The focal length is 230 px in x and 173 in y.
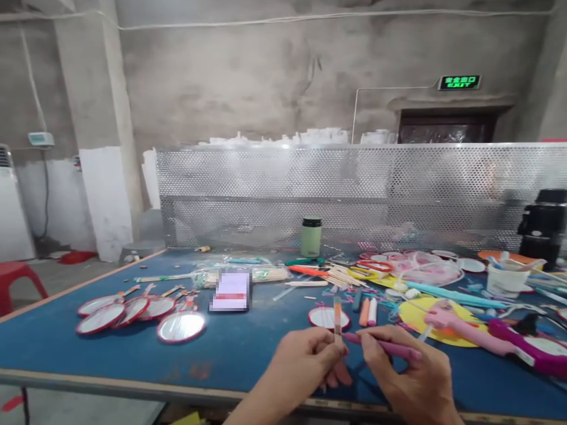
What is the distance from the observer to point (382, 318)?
40.4cm

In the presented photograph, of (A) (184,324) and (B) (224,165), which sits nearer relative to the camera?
(A) (184,324)

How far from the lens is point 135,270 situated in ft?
2.212

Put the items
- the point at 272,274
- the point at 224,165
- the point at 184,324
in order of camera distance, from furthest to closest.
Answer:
the point at 224,165, the point at 272,274, the point at 184,324

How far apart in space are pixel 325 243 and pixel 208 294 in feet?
2.013

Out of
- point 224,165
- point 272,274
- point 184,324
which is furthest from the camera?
point 224,165

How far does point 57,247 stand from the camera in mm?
4098

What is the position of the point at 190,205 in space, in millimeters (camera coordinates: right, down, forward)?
(-359, -34, 876)

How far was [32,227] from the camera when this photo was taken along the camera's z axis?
13.328ft

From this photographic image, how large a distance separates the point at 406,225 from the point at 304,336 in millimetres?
920

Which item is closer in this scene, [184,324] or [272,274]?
[184,324]

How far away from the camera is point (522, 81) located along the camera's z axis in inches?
79.62

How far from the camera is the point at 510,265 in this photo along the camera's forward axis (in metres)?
0.544

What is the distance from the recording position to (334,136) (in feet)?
8.034

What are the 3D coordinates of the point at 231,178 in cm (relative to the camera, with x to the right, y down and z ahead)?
(-20.9, -17.6, 91.3)

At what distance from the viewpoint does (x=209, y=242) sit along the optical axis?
2.954 ft

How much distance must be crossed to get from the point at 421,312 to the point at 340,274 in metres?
0.217

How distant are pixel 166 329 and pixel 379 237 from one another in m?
0.892

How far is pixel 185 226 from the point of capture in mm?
900

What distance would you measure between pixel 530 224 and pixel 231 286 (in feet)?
3.113

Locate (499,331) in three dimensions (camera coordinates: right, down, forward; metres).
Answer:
(0.343, 0.251, 0.345)

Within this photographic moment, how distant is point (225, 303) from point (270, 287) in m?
0.139
